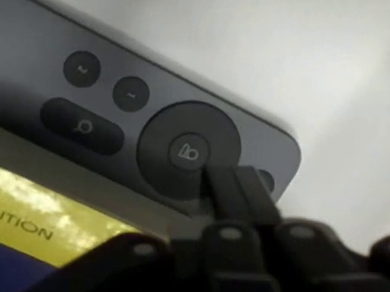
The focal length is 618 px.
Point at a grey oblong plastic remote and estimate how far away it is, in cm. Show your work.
Location: (107, 96)
Edge pixels: (82, 164), (140, 55)
Apparent span = sqrt((140 - 82)**2 + (164 - 55)**2) = 123 px
Physical span ~ 4.5 cm
Distance from the camera = focal length * physical span / apparent span = 618 * 4.5 / 123 = 22.6 cm
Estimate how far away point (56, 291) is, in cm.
10.7
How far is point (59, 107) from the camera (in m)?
0.222
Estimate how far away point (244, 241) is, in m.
0.125
